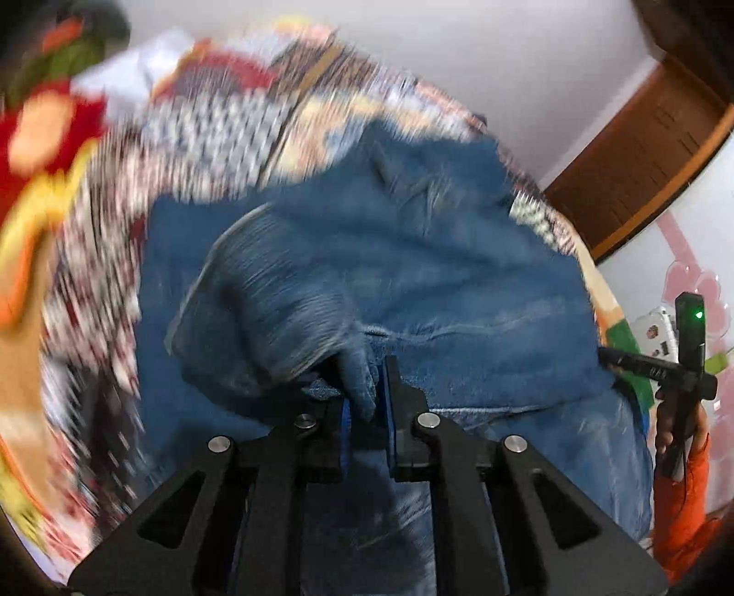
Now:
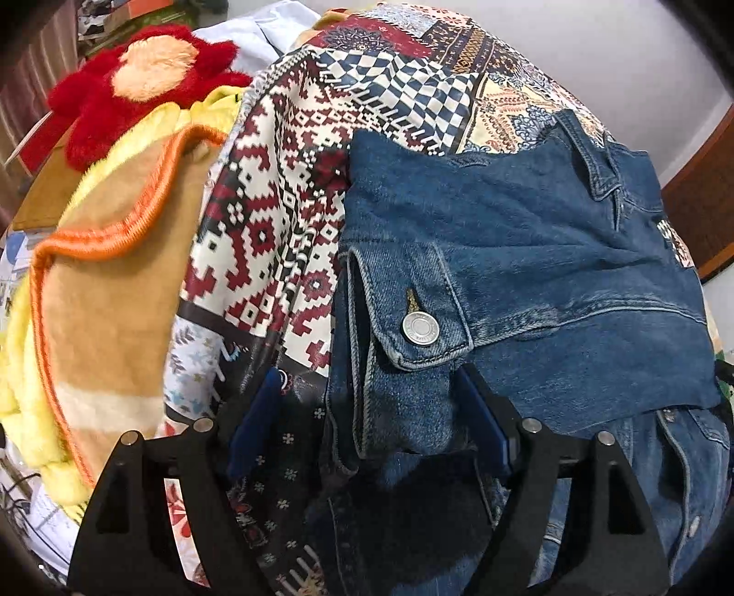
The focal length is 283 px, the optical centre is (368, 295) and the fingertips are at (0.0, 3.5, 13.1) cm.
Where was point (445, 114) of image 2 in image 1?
[253, 147]
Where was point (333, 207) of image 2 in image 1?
[139, 256]
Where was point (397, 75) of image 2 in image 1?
[213, 120]
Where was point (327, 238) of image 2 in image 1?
[135, 281]
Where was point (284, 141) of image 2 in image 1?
[105, 209]
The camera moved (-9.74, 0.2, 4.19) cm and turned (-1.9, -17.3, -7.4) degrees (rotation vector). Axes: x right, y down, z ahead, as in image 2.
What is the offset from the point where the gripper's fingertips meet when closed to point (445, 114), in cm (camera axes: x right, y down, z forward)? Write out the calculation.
In image 1: (253, 147)
Lens distortion: too large to triangulate
Depth by eye ≈ 23.1 cm
Right of the camera ≈ 7.7 cm
Down from the camera ≈ -17.9 cm
Offset = (right, down, depth) − fingertips = (7.7, -17.9, 23.1) − (0.0, 3.5, 13.1) = (7.7, -21.4, 10.0) cm
Would the fingertips close on that exact spot? no
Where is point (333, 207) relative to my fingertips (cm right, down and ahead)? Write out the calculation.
In image 1: (139, 256)
Lens distortion: too large to triangulate
Depth by eye ≈ 18.1 cm
Right of the camera ≈ -2.3 cm
Down from the camera ≈ -5.8 cm
Offset = (right, down, depth) − fingertips = (-2.3, -5.8, 18.1) − (0.0, 3.5, 13.1) = (-2.3, -9.3, 5.0) cm
Would the fingertips close on that exact spot? no
